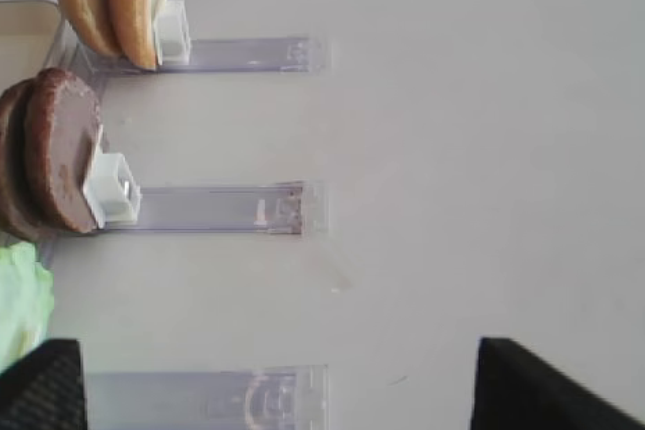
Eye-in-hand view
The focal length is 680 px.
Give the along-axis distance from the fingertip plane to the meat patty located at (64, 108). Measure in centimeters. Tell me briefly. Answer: Approx. 25 cm.
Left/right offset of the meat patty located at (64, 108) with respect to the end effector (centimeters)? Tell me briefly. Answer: Close to 11 cm left.
